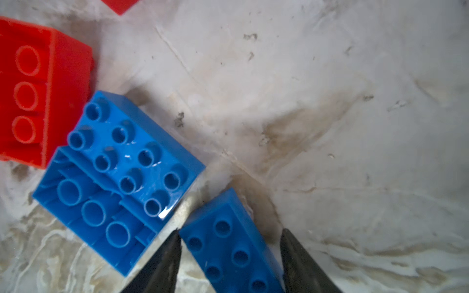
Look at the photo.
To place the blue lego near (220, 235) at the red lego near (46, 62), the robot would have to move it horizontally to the left in the image.
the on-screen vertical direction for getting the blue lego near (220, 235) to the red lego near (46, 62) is up
